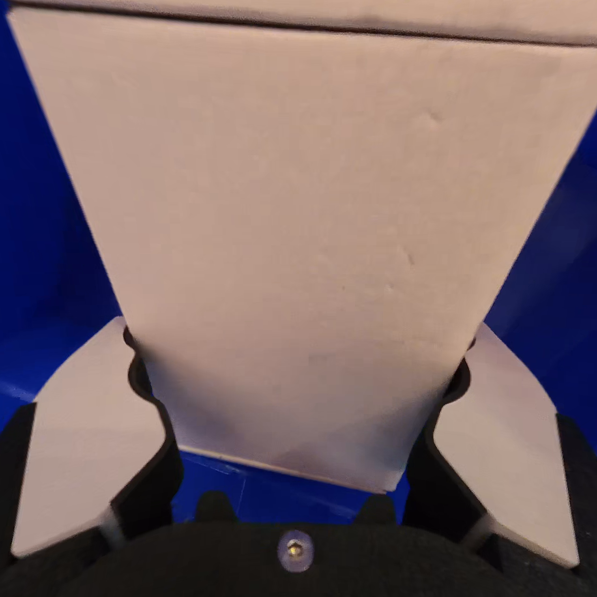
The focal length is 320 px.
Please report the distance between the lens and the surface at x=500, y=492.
Approx. 0.058 m
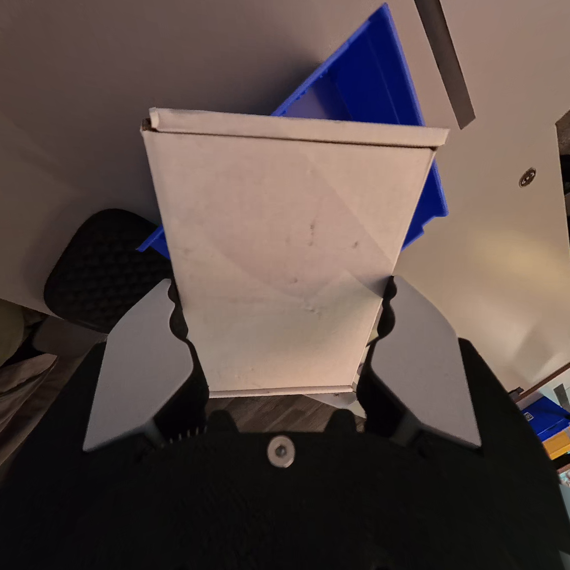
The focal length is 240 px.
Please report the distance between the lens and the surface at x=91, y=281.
Approx. 0.306 m
